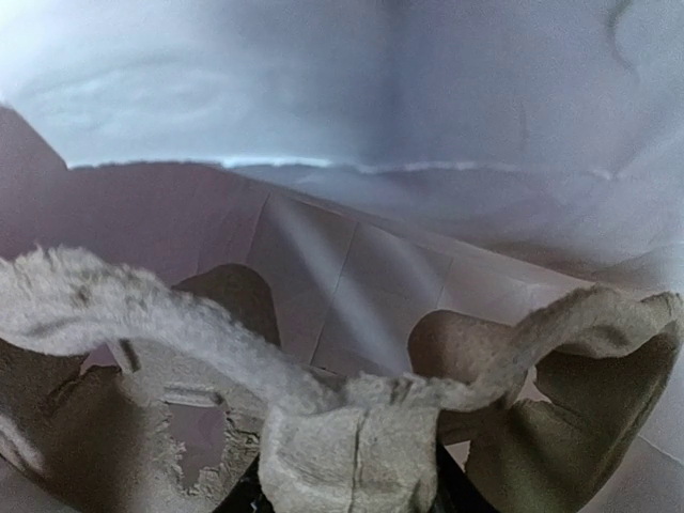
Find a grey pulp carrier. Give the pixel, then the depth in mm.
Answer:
(353, 429), 59 mm

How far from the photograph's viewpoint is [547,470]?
0.091 m

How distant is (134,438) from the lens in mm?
91

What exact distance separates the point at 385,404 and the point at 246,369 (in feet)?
0.082

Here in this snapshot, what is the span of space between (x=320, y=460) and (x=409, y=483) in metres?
0.017

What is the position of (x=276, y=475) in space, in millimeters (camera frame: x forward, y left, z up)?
(56, 13, -40)

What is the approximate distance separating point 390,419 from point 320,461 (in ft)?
0.048

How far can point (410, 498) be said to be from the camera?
0.056 meters

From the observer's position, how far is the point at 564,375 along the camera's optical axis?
9.1cm

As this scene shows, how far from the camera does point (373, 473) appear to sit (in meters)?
0.056

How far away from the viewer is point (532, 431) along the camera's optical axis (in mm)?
96

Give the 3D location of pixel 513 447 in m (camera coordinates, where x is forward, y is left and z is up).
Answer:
(0.097, -0.054, -0.062)

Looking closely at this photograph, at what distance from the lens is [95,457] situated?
7.9 centimetres

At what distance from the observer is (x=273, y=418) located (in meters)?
0.060

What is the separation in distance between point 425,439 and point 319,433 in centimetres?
2.0
